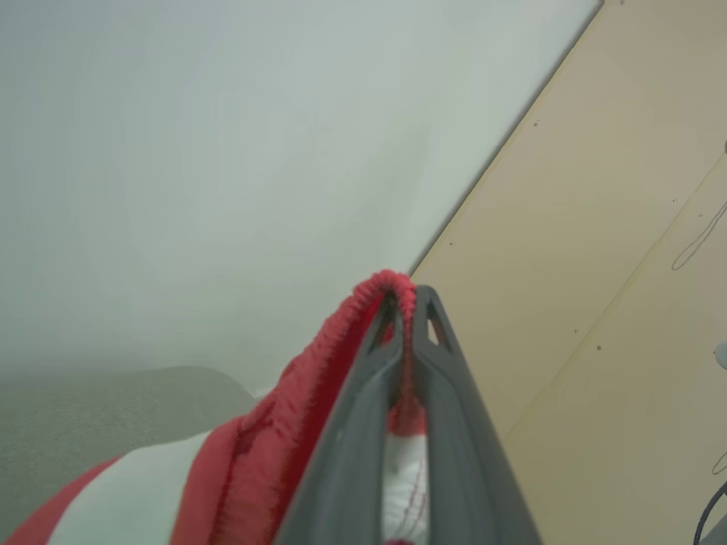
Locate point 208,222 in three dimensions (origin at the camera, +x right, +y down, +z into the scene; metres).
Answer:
(-0.238, -0.077, 0.600)

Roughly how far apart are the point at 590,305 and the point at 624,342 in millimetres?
99

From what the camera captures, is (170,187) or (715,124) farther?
(715,124)

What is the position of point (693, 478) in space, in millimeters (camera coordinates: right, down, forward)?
(634, 398, 605)

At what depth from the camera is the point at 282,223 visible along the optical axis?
67.1 centimetres

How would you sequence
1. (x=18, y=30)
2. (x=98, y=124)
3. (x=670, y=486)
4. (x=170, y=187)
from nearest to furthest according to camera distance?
(x=18, y=30), (x=98, y=124), (x=170, y=187), (x=670, y=486)

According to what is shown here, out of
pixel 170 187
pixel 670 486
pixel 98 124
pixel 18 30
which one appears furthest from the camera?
pixel 670 486

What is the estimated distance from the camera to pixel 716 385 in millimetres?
612

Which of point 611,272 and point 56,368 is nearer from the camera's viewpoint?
point 56,368

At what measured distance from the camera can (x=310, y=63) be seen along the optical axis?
0.526 metres

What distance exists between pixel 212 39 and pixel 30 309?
408 mm

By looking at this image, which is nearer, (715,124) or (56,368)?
(56,368)

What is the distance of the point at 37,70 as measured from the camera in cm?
37.8

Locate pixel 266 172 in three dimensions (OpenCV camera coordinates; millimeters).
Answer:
(-150, -158, 605)

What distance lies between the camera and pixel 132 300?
1.936ft

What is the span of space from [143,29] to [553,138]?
0.783 meters

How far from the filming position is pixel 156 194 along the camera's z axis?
53.2 centimetres

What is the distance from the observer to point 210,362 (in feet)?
2.479

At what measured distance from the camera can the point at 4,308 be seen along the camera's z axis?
470mm

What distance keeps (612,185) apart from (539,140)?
194 millimetres

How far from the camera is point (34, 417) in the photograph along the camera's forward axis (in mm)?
376

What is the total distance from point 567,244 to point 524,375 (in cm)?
30.3

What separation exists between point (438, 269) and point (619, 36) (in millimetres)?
680
